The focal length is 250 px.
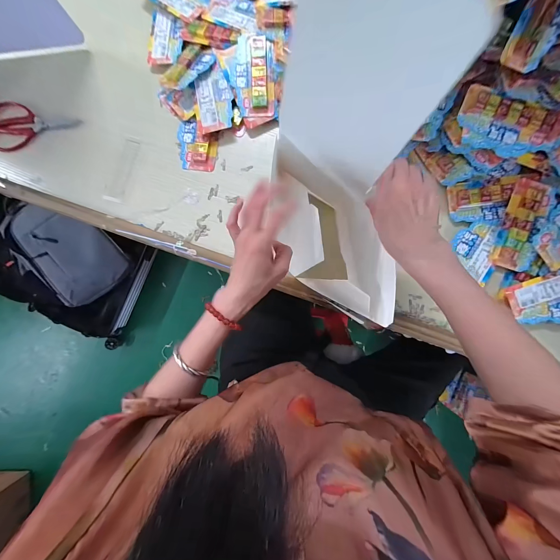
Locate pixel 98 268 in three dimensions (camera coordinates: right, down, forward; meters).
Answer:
(-0.735, -0.047, 1.021)

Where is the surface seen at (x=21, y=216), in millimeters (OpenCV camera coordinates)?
(-962, -236, 936)

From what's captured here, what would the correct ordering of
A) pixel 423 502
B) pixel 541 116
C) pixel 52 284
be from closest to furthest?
pixel 423 502 → pixel 541 116 → pixel 52 284

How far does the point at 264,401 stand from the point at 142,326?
1029mm

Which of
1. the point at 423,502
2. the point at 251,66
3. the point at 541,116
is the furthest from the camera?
the point at 251,66

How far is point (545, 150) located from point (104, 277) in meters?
1.313

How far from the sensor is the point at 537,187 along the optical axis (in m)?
0.405

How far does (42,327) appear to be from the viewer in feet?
3.781

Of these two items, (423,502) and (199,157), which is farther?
(199,157)

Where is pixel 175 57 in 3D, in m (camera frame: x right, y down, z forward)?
(-0.200, -0.424, 0.481)

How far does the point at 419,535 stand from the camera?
16.6cm

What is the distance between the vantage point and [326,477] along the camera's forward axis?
0.194 meters

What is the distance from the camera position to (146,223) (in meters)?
0.475

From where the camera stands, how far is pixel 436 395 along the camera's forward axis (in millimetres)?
512

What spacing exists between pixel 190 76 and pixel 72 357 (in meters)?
1.302

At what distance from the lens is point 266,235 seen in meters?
0.298

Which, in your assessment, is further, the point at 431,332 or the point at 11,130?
the point at 11,130

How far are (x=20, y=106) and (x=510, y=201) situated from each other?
894 mm

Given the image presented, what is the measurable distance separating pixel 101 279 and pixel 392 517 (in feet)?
3.896

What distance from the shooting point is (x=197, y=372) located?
32.6 cm

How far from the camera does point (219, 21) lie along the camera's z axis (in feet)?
1.519

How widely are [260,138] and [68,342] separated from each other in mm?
1314

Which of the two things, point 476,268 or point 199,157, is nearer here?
point 476,268
